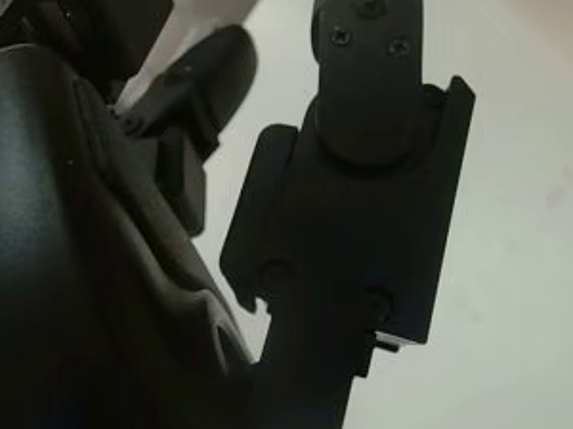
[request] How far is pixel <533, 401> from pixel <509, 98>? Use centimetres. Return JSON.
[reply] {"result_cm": 14.1}
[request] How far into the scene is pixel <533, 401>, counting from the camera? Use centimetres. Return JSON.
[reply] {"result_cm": 24.2}
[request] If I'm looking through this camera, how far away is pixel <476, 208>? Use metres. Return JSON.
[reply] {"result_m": 0.282}
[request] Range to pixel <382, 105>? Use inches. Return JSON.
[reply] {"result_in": 3.2}
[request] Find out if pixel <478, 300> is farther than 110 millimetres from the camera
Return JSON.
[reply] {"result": true}
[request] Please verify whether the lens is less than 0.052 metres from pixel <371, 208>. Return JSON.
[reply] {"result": false}
